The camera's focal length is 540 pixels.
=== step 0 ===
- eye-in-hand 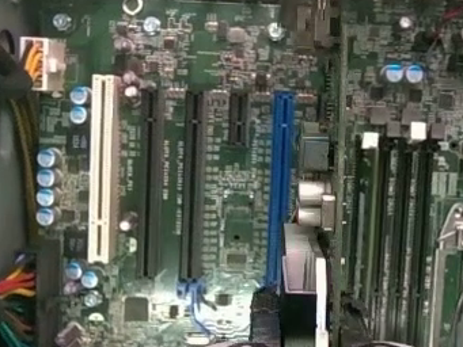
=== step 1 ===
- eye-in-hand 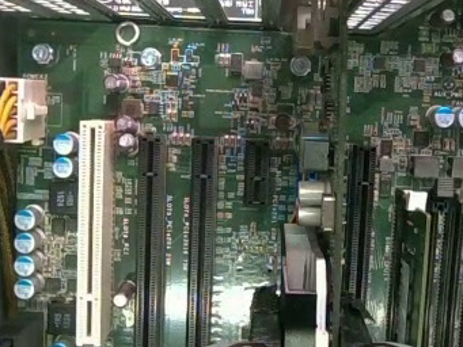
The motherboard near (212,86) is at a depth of 0.210 m.
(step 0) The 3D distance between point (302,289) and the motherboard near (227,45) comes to 0.151 m.
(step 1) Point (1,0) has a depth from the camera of 0.173 m.
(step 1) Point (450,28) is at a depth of 0.199 m.
